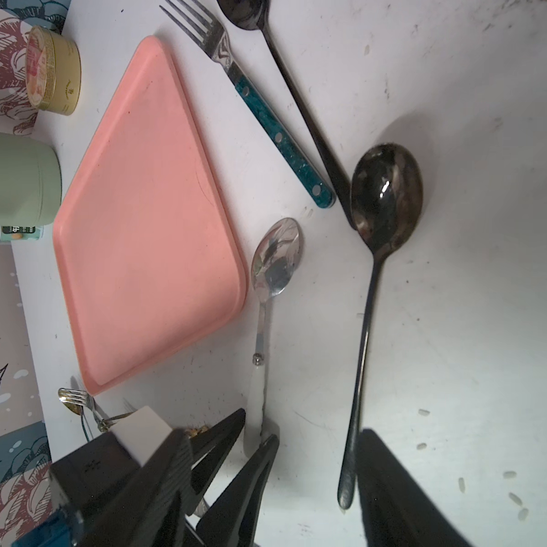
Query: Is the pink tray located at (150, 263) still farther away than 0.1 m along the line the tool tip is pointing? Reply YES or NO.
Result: YES.
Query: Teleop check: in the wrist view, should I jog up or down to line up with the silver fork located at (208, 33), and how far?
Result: In the end effector's frame, the silver fork located at (208, 33)'s up/down displacement from the approach line is 0.139 m up.
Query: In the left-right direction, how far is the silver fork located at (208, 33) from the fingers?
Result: The lateral move that lines the hand up with the silver fork located at (208, 33) is 0.055 m left.
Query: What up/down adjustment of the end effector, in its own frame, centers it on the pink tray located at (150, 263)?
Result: The gripper's vertical error to the pink tray located at (150, 263), expressed in its own frame, is 0.057 m down.
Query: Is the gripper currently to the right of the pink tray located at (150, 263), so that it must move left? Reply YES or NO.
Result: YES.
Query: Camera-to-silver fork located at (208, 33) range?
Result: The z-distance from the camera to the silver fork located at (208, 33) is 0.254 m.
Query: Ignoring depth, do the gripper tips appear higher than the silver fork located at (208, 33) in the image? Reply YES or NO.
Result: NO.
